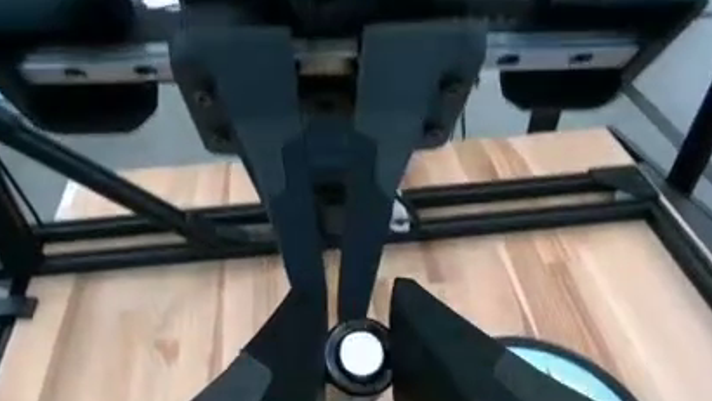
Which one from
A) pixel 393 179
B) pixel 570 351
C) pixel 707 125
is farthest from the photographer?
pixel 707 125

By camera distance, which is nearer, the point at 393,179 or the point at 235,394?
the point at 235,394

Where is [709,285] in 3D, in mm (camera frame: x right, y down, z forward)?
(364, 89, 612)

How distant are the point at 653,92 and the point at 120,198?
8.336ft

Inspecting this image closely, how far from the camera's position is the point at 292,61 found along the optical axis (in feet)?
0.49

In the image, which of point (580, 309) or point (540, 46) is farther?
point (580, 309)

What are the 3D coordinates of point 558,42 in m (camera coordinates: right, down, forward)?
(0.062, -0.049, 0.180)

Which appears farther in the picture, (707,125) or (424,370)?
(707,125)

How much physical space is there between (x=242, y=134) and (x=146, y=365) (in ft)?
1.55

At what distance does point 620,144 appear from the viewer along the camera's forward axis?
81.9 cm

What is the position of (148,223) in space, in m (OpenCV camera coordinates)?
(-0.255, 0.028, 0.671)

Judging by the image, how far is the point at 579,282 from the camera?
63.3 centimetres

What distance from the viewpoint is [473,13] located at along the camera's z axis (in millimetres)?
170

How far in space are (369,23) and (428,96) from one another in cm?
2.7

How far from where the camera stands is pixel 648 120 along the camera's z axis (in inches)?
94.15

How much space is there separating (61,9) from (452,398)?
143 millimetres

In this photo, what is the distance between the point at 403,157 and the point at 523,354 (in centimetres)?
42.4

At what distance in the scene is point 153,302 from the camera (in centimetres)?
60.7

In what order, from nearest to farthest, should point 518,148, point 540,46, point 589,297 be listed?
point 540,46 → point 589,297 → point 518,148

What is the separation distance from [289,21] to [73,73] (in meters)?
0.07

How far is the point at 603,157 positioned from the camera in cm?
79.6

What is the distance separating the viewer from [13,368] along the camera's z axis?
21.17 inches

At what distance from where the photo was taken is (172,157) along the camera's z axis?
7.178 feet
